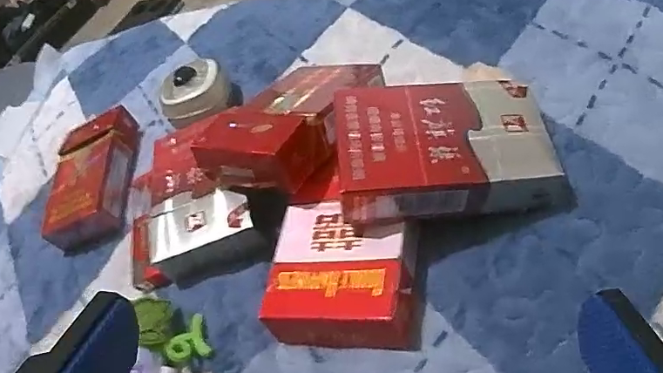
Which side of the small red box seen at [87, 195] do I nudge, right or left, so it ends up closer to the middle of the image?
Answer:
left
If the robot turns its camera a little to the right, does the small red box seen at [87, 195] move toward the middle of the view?
Answer:
no
